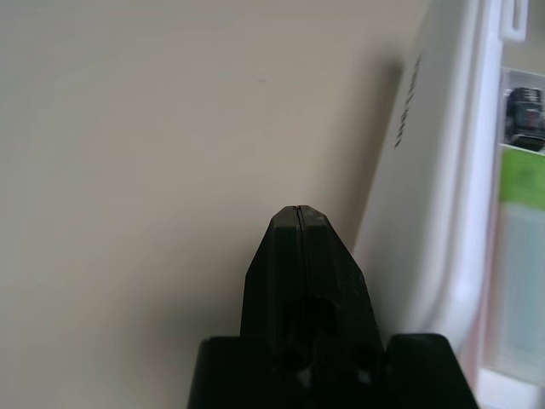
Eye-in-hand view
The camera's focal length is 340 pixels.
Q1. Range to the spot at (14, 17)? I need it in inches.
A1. 10.0 inches

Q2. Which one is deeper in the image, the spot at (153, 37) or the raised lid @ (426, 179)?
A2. the spot at (153, 37)

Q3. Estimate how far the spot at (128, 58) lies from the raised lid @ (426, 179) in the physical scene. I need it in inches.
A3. 8.5 inches

